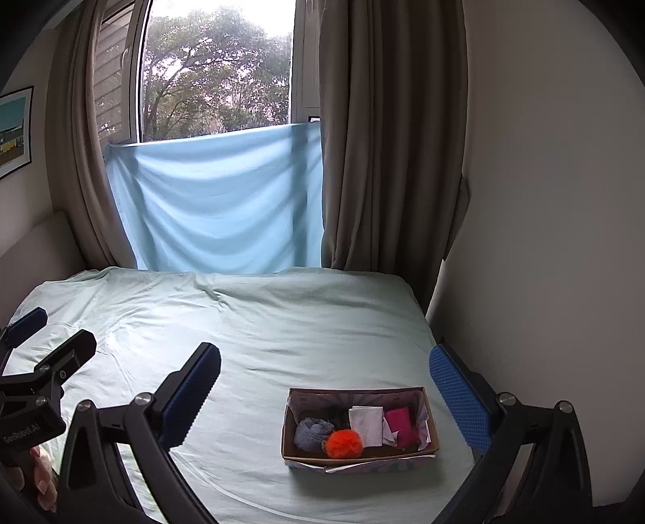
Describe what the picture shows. Black gripper jaws reach over a bed with a pale green sheet, where an open box holds a few soft, colourful items in front of a curtained window.
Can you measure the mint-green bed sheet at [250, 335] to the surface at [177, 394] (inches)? 27.4 in
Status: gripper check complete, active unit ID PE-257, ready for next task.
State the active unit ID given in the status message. PE-257
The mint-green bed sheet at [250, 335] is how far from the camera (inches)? 28.6 in
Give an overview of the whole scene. This is a bedroom with a bed covered by a pale green sheet, set by a window with brown curtains and a light blue cloth across its lower part. An open box of soft items rests on the bed, and black gripper parts are visible in the foreground. Trees can be seen outside, and part of a framed picture hangs on the left wall.
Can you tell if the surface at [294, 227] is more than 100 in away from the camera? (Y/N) N
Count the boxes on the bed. There is one box on the bed.
